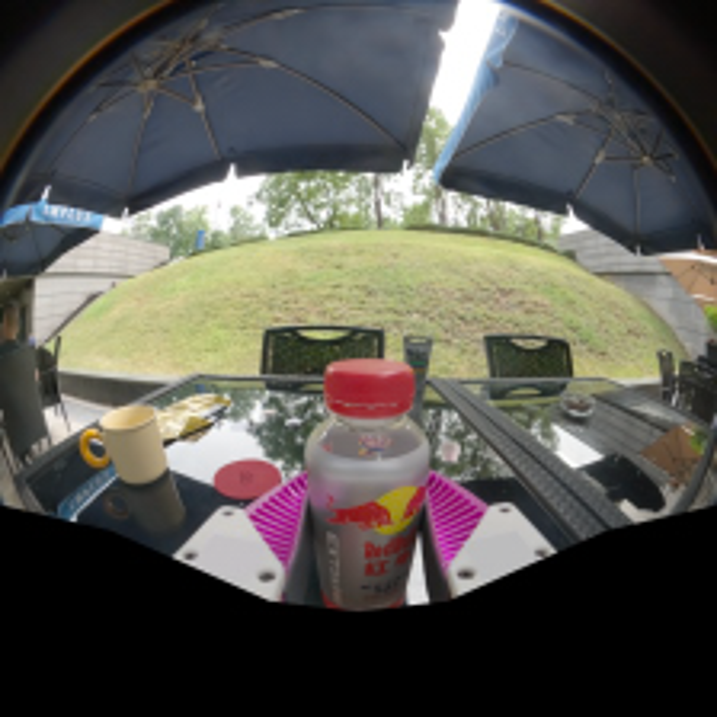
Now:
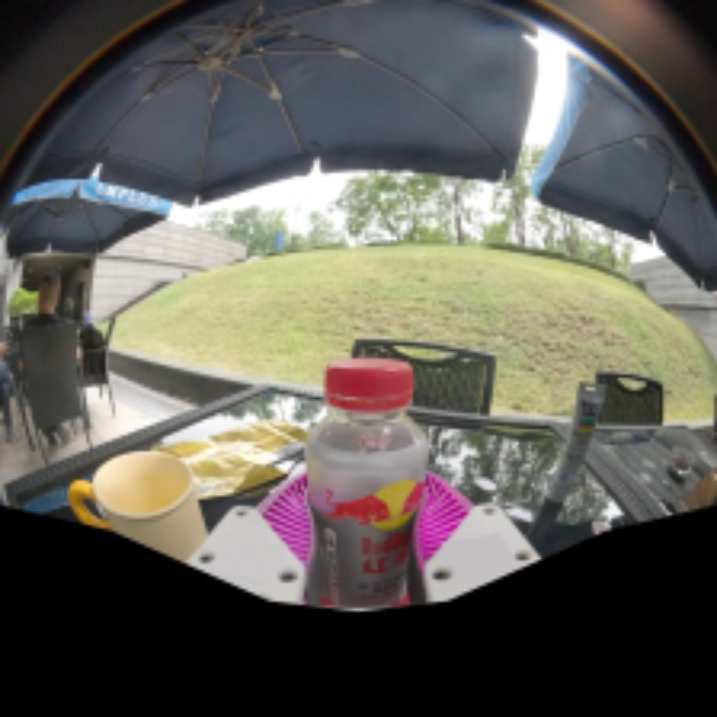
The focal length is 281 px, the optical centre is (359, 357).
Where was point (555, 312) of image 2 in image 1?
[471, 286]
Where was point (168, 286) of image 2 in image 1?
[99, 298]
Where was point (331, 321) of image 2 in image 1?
[252, 315]
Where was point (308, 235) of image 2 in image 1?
[229, 230]
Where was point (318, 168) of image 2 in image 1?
[233, 173]
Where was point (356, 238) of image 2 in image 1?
[276, 229]
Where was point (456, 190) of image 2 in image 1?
[370, 178]
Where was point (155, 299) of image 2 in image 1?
[88, 312]
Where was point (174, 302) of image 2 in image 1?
[107, 313]
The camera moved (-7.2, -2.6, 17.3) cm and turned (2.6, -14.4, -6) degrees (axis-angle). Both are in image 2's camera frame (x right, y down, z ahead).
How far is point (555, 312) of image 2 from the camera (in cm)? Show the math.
Match in image 1: (471, 286)
Lens distortion: too large to triangulate
Depth ≈ 301.4 cm
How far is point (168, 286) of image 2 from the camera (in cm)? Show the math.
Match in image 1: (99, 298)
Lens distortion: too large to triangulate
Depth ≈ 482.6 cm
